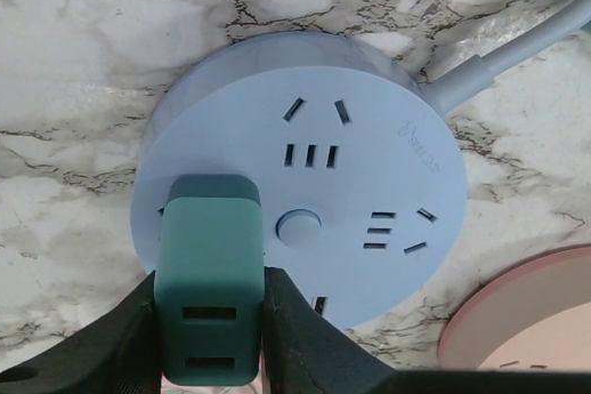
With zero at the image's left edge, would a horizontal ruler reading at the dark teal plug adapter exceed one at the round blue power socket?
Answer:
no
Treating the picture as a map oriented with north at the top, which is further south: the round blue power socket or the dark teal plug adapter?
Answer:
the dark teal plug adapter
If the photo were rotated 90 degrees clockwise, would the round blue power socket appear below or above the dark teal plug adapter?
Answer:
below
